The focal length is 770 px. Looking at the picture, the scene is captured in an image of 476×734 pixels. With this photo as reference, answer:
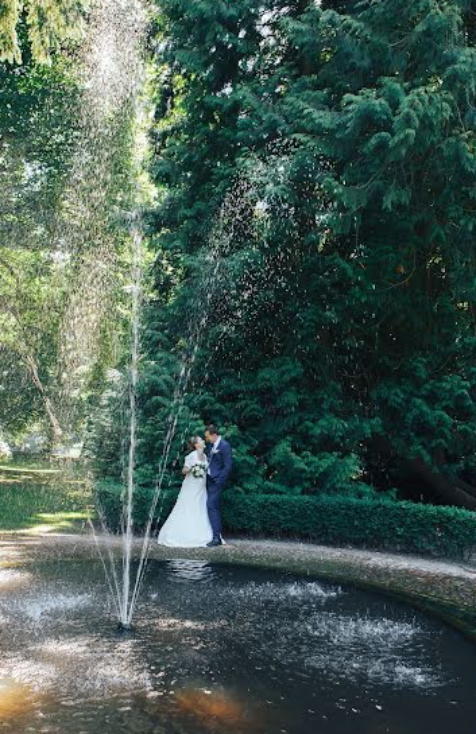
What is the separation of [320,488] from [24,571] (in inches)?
230

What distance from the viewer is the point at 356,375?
15431mm

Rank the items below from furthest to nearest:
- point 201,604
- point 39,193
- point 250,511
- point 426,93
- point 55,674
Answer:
1. point 39,193
2. point 250,511
3. point 426,93
4. point 201,604
5. point 55,674

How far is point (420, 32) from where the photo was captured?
10.8m

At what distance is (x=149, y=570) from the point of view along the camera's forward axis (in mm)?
9336

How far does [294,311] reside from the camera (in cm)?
1443

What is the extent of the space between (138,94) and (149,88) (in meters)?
0.36

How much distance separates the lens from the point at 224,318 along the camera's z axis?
48.4 ft

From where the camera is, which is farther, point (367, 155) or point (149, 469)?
point (149, 469)

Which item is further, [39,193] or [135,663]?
[39,193]

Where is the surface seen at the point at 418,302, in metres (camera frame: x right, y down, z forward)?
(3.43, -1.23, 14.53)

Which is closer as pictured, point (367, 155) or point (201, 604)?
point (201, 604)

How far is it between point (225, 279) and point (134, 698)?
9647 mm

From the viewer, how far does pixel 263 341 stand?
15.1 m

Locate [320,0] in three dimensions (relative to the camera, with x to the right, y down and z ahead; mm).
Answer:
(1498, -6676, 13955)

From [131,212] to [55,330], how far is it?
224 inches

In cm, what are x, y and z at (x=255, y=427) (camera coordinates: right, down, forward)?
(33, 114, 1437)

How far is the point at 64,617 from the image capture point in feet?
22.5

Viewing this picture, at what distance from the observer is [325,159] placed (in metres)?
13.2

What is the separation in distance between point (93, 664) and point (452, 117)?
30.1 ft

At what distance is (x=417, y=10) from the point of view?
10969 mm

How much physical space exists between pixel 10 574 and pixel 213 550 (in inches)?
132

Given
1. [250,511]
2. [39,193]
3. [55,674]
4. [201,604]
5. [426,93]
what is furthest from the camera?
[39,193]
